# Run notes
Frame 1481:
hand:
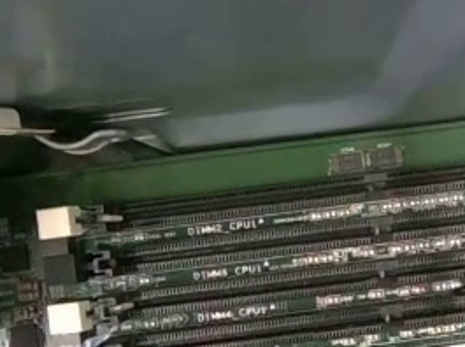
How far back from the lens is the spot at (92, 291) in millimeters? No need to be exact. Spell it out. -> One hundred fifty-six millimetres.
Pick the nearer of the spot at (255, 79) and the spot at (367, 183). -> The spot at (255, 79).
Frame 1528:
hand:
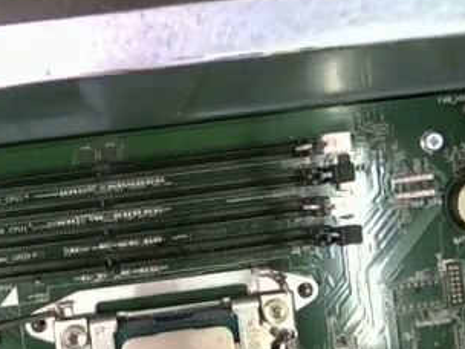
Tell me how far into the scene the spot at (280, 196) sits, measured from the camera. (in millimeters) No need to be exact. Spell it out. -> Two hundred sixteen millimetres.
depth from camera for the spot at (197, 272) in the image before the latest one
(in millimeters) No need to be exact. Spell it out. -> One hundred sixty-four millimetres.
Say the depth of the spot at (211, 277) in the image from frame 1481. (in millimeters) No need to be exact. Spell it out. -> One hundred sixty-four millimetres.
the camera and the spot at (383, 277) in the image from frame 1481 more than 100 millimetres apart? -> Yep.
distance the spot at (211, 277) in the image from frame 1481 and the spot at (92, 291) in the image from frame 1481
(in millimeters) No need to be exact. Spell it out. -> Twenty-seven millimetres.
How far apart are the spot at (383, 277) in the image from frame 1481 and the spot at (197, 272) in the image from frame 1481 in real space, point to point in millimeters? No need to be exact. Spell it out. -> Forty-four millimetres.
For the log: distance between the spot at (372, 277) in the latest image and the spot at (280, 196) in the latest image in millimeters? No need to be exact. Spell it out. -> Forty-five millimetres.
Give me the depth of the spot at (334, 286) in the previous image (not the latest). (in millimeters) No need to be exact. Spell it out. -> One hundred sixty-one millimetres.
